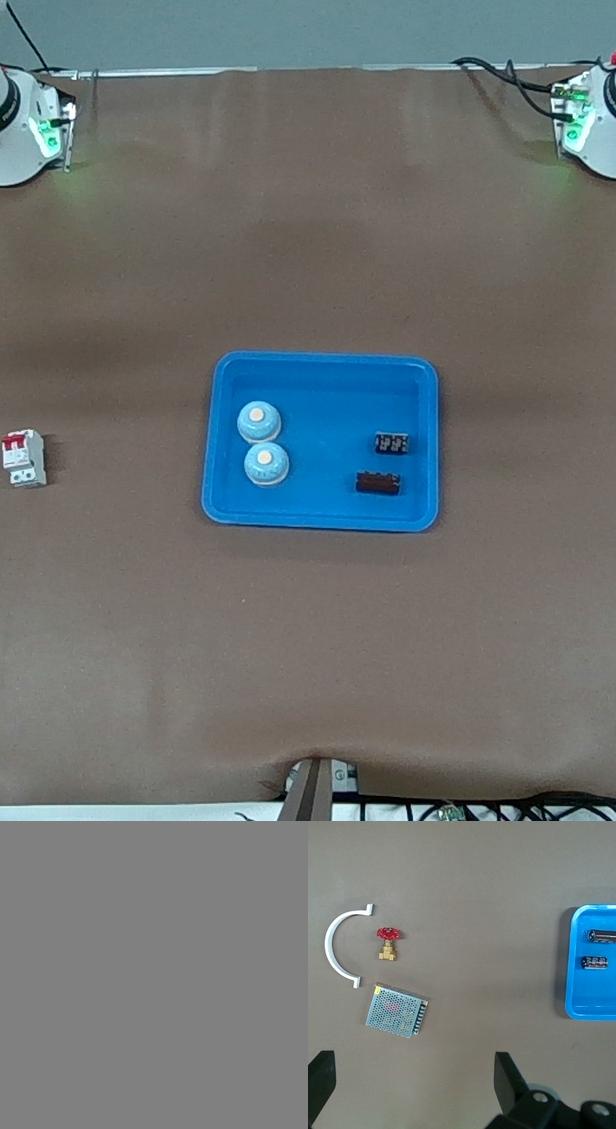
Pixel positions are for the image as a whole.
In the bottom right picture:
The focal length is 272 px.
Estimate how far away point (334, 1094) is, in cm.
70.0
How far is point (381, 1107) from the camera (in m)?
0.70
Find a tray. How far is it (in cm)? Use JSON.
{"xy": [611, 1003], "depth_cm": 64.6}
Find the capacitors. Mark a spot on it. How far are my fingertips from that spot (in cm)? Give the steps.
Where the fingertips would meet: pixel (414, 1066), depth ≈ 16.4 cm
Capacitors: pixel (594, 963), depth ≈ 60.5 cm
Forward = object depth − fingertip depth = 60.5 − 16.4 = 44.1 cm
Right of the fingertips ≈ 37.7 cm
Down from the fingertips ≈ -6.5 cm
Straight-line distance = √(forward² + right² + down²) = √(44.1² + 37.7² + (-6.5)²) = 58.4 cm
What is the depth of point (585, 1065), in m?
0.67
